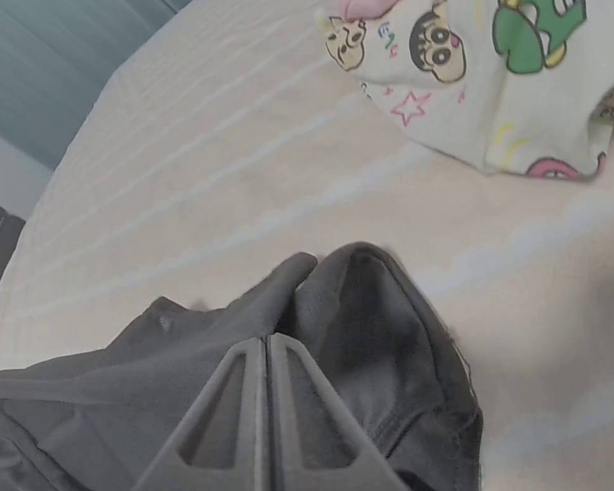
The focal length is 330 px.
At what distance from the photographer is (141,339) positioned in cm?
23.2

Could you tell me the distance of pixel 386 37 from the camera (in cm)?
17.4

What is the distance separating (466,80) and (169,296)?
0.831 feet

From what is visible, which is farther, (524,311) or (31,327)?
(31,327)

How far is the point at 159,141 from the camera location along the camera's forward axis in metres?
0.414

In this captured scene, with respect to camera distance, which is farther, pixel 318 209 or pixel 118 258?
pixel 118 258

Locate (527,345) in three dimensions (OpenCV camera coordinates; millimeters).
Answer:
(91, 44, 125)

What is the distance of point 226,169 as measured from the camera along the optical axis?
11.41 inches

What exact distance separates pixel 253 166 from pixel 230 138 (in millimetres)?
63

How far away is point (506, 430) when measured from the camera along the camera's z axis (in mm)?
117

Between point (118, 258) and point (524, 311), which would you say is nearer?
point (524, 311)

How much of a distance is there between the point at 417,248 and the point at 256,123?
20.2cm

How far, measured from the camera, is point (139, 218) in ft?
1.137

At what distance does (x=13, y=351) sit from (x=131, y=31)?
1528 mm

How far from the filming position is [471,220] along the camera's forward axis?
15.8 cm

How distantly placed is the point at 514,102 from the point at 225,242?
207 mm

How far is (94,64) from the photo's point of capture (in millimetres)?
1350

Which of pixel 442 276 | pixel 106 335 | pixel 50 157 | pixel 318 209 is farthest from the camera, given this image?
pixel 50 157

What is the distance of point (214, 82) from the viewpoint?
0.401m

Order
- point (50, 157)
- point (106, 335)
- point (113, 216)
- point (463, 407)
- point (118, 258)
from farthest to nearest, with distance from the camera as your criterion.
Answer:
1. point (50, 157)
2. point (113, 216)
3. point (118, 258)
4. point (106, 335)
5. point (463, 407)

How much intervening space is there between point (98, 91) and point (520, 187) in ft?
6.760

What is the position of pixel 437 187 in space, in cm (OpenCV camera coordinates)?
(7.2, -2.9, 17.4)

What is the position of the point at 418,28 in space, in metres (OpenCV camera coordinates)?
(0.066, -0.115, 0.151)
